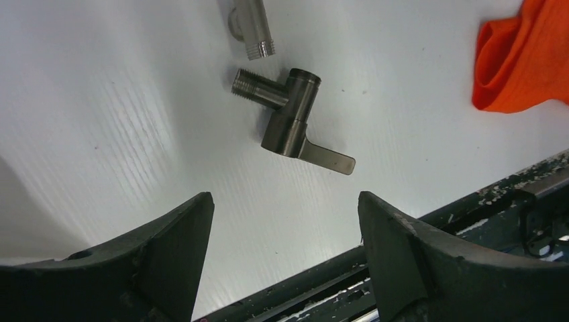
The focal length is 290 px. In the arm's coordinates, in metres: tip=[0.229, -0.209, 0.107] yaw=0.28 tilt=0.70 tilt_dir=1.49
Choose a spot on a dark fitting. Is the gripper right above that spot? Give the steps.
Dark fitting: at (292, 111)
Going straight down, the gripper lands at: (252, 158)
Offset right in the picture ≈ 0.026 m
Offset up in the picture ≈ 0.039 m
Picture right, in the arm's axes = (cos(yaw), sin(yaw)) = (cos(0.28), sin(0.28)) = (0.961, 0.276)
Picture up, in the arm's axes = (-sin(yaw), cos(yaw)) = (-0.276, 0.961)
Move = offset right × picture right + offset up × picture up = 0.026 × (0.961, 0.276) + 0.039 × (-0.276, 0.961) = (0.014, 0.045) m
New position = tip + move = (0.229, -0.209) + (0.014, 0.045) = (0.243, -0.164) m
Distance to move = √(0.014² + 0.045²) = 0.047 m
Lined up (within 0.02 m)? 0.047 ≥ 0.02, so no
